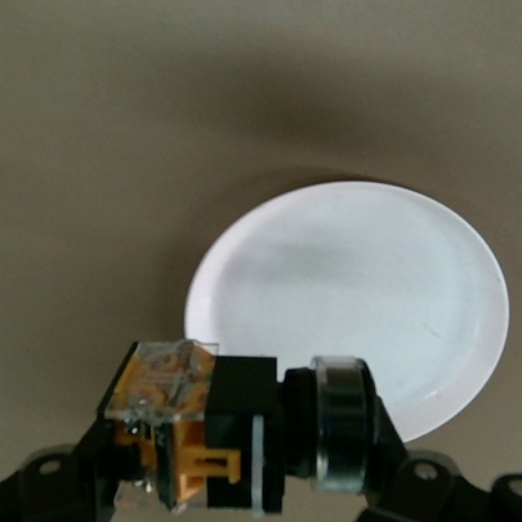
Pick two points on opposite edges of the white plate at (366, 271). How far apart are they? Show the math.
Real size ≈ 17.5 cm
Edge pixels: (227, 230), (499, 357)
Apparent size = √((499 − 227)² + (357 − 230)²) = 300 px
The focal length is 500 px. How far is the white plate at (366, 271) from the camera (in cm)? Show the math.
Depth = focal length × real size / apparent size = 500 × 17.5 / 300 = 29.2 cm
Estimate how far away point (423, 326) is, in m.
0.30
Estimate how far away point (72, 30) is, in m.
0.24
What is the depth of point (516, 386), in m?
0.32
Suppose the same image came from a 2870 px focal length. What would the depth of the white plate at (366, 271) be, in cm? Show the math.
Depth = focal length × real size / apparent size = 2870 × 17.5 / 300 = 167.4 cm
